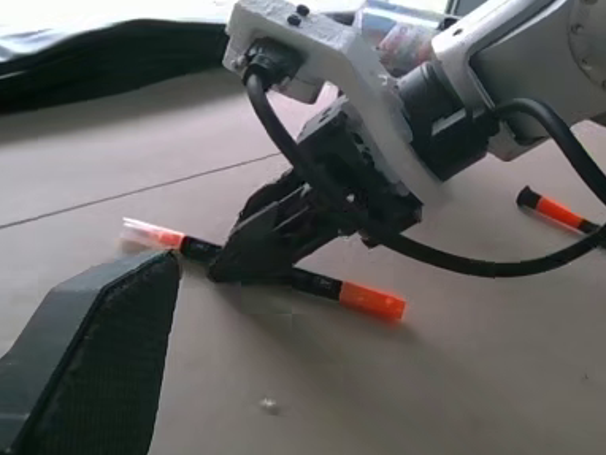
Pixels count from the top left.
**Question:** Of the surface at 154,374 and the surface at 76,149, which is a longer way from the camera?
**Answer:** The surface at 76,149

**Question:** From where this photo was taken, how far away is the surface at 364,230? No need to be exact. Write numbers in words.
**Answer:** Twenty-five centimetres

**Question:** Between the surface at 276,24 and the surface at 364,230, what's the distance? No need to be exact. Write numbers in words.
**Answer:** Eight centimetres

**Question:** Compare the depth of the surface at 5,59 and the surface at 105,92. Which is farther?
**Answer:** The surface at 105,92

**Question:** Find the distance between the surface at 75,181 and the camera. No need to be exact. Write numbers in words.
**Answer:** Thirty-four centimetres

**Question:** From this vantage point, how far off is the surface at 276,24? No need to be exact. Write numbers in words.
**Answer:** Twenty-three centimetres

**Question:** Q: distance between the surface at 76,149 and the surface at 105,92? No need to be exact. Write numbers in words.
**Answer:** Eight centimetres

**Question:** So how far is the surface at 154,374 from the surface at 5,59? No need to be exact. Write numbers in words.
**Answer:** Thirty-four centimetres

